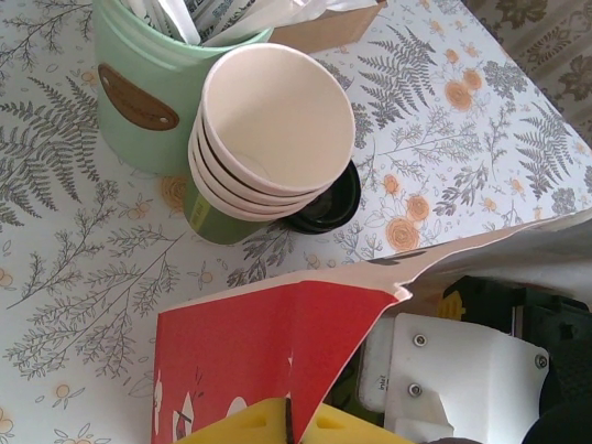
Q1. After a pan to centre the mint-green jar that goes twice as far as needed, on which side of centre does the mint-green jar end up, left or right?
A1. right

Q2. Someone behind the camera has a finger on the black lid. Should I tell them to slide it left or right to reach the mint-green jar?
A2. left

Q3. Measuring the gap starting at the black lid and ending at the gripper, which direction would the ruler point, from the camera's view, left or right?
A3. left

Q4. Would the camera flash's light be stronger by the time it reached the black lid than at the mint-green jar?
A4. no

Q5. If you ran a tape measure from the lens to each object, which of the black lid or the mint-green jar would give the larger reading?
A5. the black lid

